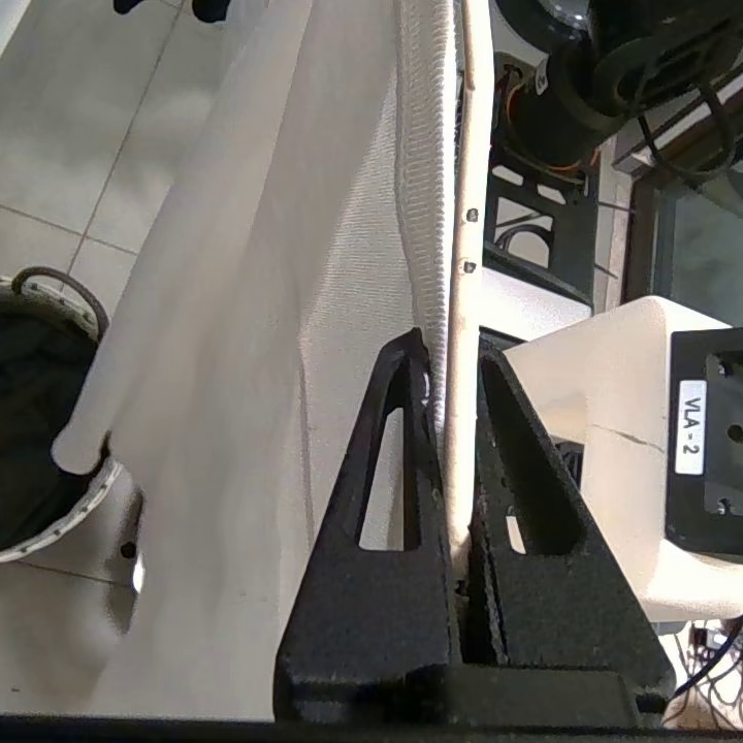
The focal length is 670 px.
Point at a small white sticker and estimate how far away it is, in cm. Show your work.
Position in the image: (688, 462)
Edge pixels: (688, 473), (692, 380)
Apparent span = √((692 - 688)² + (473 - 380)²) = 93 px
Real span ≈ 4.0 cm
Distance from the camera = focal length · real span / apparent span = 670 · 4.0 / 93 = 28.8 cm
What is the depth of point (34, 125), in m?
1.34
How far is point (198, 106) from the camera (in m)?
1.45
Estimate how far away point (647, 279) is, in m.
1.62
